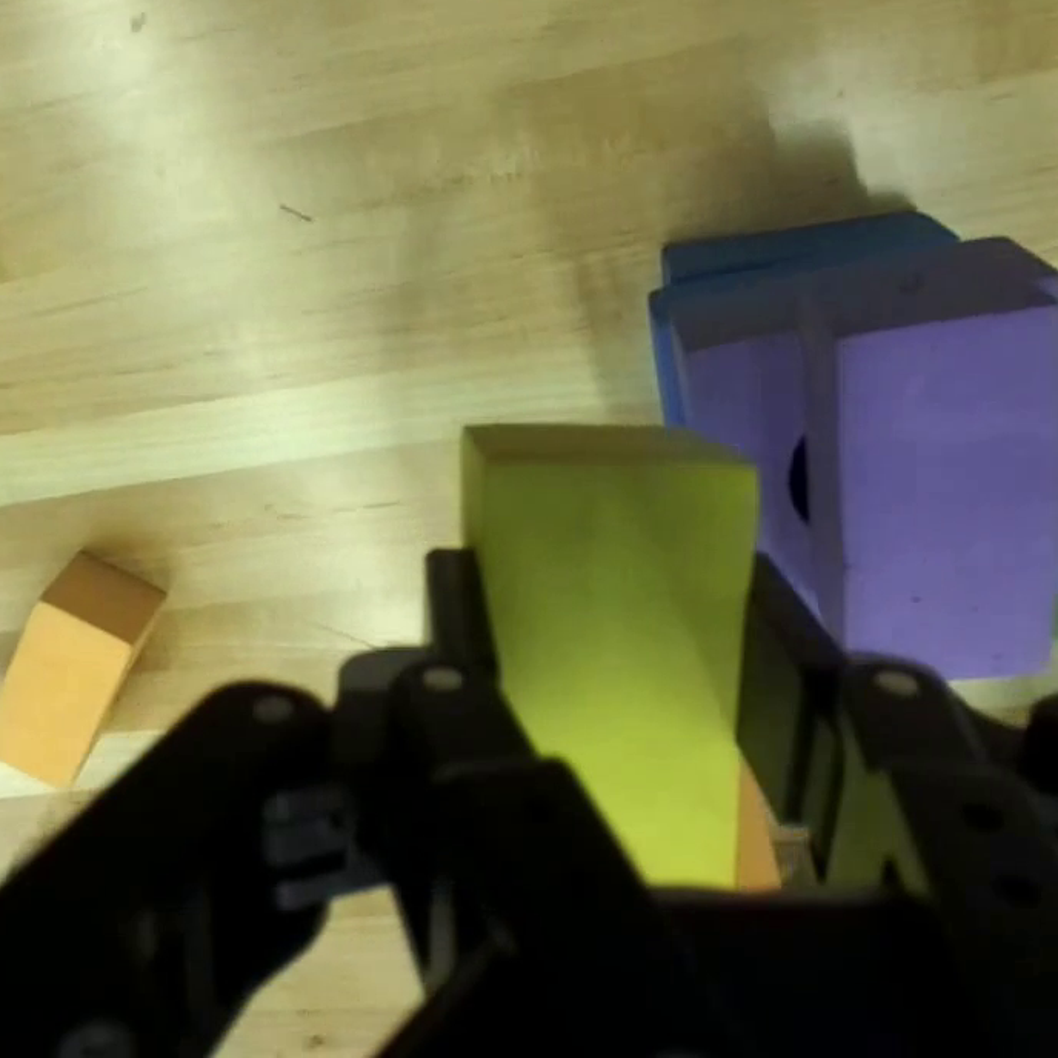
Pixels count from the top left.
If the gripper were directly over the purple block located at (874,371) but should be over the yellow-green block located at (608,509), which way should it shift to correct the error, left or right?
Left.
If this photo were flipped horizontally, which side of the wooden block located at (96,609) would the purple block located at (874,371) appear on, left or right?
Left.
If I tell someone to run a cable straight from the camera to one object, which needs less cable, the yellow-green block located at (608,509) or the purple block located at (874,371)?
The yellow-green block.
Between the wooden block located at (96,609) and the yellow-green block located at (608,509), which would min() with key set to pixel x return, the yellow-green block located at (608,509) or the wooden block located at (96,609)?
The wooden block.
